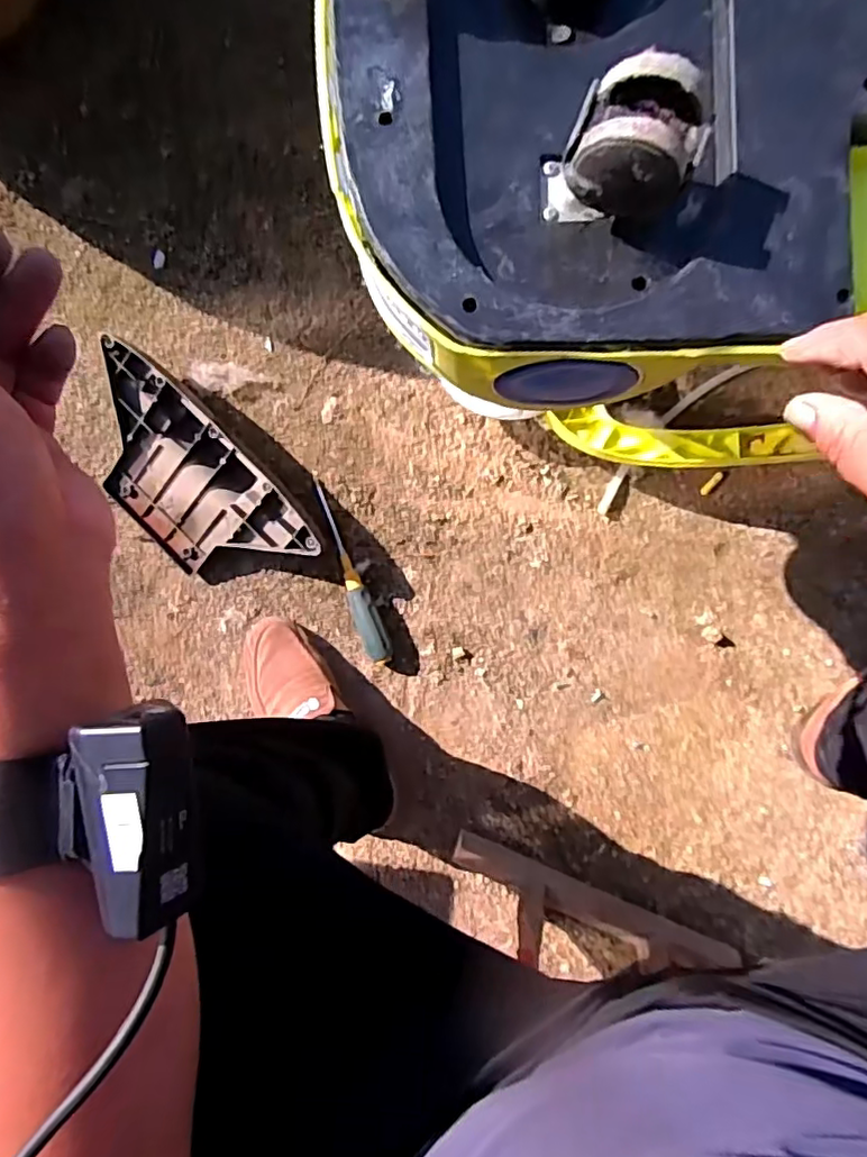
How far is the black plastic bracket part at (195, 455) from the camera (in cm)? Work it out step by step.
Opposite edges: (101, 335), (317, 556)
Real size ~ 35.9 cm
Size in pixels = sqrt((317 - 101)**2 + (556 - 335)**2) = 309 px
Focal length ~ 650 px
Distance = focal length * real size / size in pixels = 650 * 35.9 / 309 = 75.5 cm
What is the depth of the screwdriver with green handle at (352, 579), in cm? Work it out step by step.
Opposite edges: (313, 481), (390, 662)
Real size ~ 23.0 cm
Size in pixels = sqrt((390 - 313)**2 + (662 - 481)**2) = 197 px
Distance = focal length * real size / size in pixels = 650 * 23.0 / 197 = 75.9 cm
